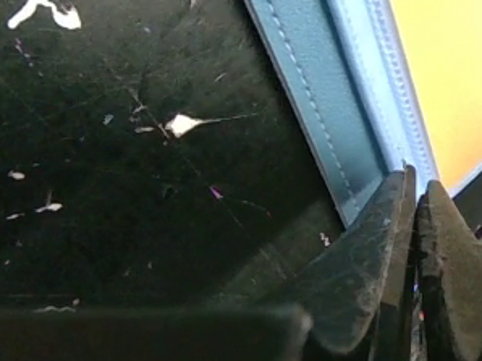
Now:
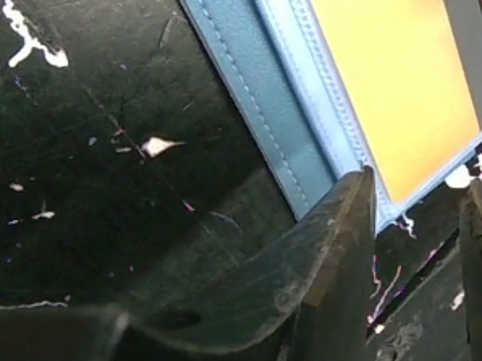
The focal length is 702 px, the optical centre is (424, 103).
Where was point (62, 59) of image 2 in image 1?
[74, 19]
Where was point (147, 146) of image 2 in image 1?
[172, 125]
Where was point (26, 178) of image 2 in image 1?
[29, 165]
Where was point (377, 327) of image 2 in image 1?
hidden
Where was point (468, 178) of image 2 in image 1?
out of view
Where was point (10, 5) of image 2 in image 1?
out of view
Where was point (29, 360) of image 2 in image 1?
on the gripper
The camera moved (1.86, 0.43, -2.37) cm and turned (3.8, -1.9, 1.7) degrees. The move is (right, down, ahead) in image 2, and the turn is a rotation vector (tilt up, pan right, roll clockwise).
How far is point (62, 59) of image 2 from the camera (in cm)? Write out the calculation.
In image 1: (74, 19)
Lens distortion: small
Corrected for the turn = (74, 19) rotated by (-3.8, 1.9, -1.7) degrees = (103, 77)
Disparity in x = 103 − 62 = 41 px
Pixels from centre = 103 − 424 = -321 px
Depth = (focal length × move right − pixels from centre × move ahead) ÷ disparity = (702 × 1.86 − (-321) × (-2.37)) ÷ 41 = (1305.72 − 760.77) ÷ 41 = 544.95 ÷ 41 = 13.3 cm
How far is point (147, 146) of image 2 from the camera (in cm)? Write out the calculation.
In image 1: (172, 125)
Lens distortion: small
Corrected for the turn = (172, 125) rotated by (-3.8, 1.9, -1.7) degrees = (198, 178)
Disparity in x = 198 − 147 = 51 px
Pixels from centre = 198 − 424 = -226 px
Depth = (focal length × move right − pixels from centre × move ahead) ÷ disparity = (702 × 1.86 − (-226) × (-2.37)) ÷ 51 = (1305.72 − 535.62) ÷ 51 = 770.1 ÷ 51 = 15.1 cm
